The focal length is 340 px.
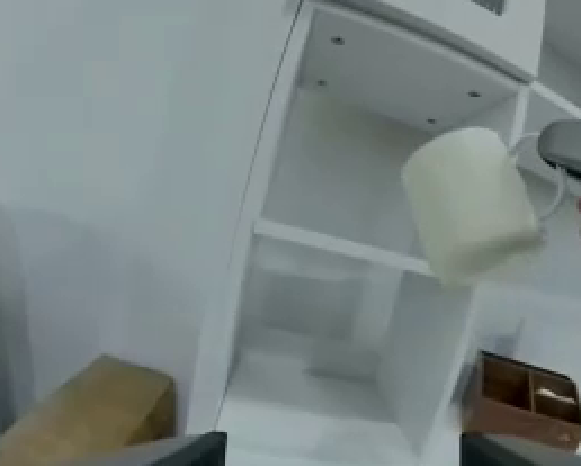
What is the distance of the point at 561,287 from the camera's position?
62.6cm

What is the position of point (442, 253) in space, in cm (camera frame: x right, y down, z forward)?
(10.2, 1.2, 21.4)

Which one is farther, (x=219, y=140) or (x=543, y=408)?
(x=219, y=140)

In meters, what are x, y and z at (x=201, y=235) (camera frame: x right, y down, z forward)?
(-0.169, 0.003, 0.648)

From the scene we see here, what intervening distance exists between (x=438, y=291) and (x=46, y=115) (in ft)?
2.699

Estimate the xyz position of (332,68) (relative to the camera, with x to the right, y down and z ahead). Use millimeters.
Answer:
(53, -228, 449)

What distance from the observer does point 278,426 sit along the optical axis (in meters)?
0.385

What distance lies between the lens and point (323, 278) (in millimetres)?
644

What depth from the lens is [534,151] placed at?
0.502 metres

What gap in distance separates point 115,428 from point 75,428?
0.189ft

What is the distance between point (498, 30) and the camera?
0.325 meters

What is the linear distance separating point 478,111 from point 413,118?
0.390ft

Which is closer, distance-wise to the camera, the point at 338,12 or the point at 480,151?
the point at 480,151

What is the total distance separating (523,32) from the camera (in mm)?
327

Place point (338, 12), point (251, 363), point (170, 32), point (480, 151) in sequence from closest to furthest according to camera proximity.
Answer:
point (480, 151), point (338, 12), point (251, 363), point (170, 32)

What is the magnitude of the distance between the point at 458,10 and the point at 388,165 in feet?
1.043

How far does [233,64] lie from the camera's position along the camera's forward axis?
646 millimetres

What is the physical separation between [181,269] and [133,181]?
0.194 m

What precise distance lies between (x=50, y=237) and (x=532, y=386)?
3.167ft

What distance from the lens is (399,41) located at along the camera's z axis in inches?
13.54

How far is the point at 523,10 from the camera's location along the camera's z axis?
0.327 meters

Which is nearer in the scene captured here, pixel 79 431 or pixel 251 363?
pixel 79 431

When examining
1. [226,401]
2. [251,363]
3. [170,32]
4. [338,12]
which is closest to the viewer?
[338,12]
